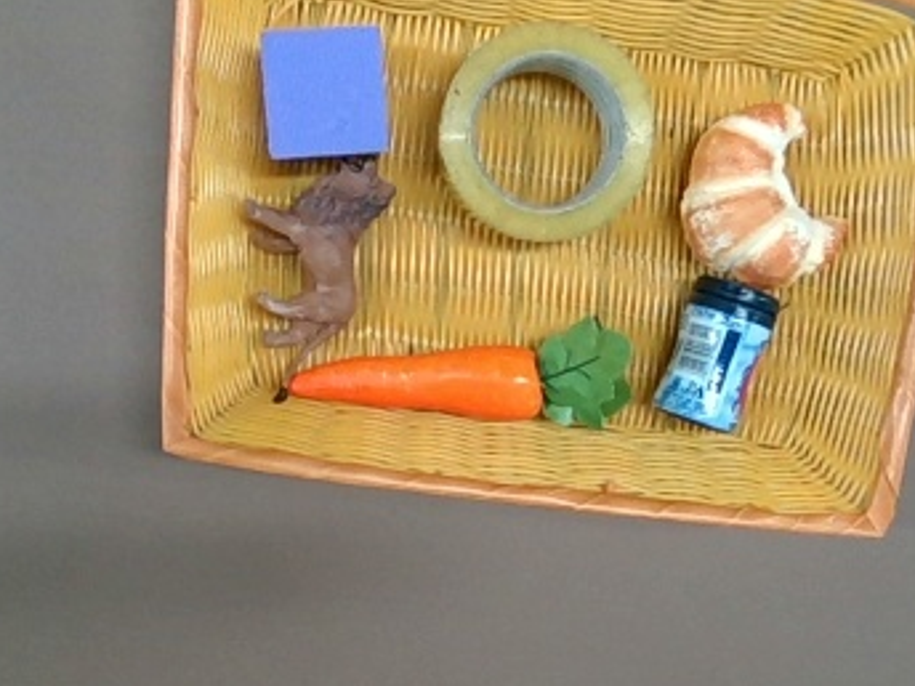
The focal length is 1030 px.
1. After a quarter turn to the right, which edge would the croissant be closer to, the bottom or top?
bottom
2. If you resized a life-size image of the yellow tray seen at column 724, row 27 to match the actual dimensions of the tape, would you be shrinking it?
yes
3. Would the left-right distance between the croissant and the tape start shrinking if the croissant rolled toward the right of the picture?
no
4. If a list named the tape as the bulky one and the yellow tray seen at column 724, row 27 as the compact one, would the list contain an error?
yes
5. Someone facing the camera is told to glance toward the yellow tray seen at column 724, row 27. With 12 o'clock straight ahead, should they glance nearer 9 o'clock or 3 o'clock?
9 o'clock
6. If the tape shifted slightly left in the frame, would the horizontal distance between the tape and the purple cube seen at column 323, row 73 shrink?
yes
